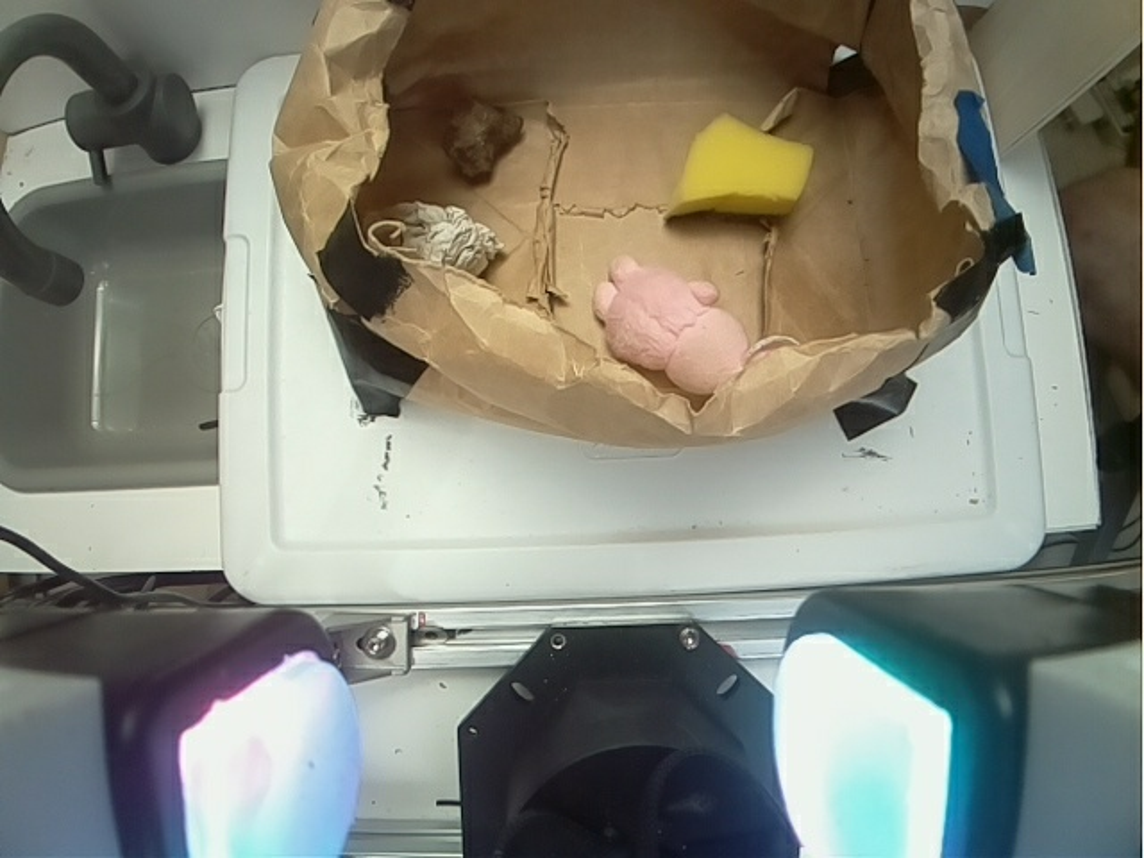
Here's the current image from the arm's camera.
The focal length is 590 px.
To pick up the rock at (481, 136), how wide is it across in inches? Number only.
1.2

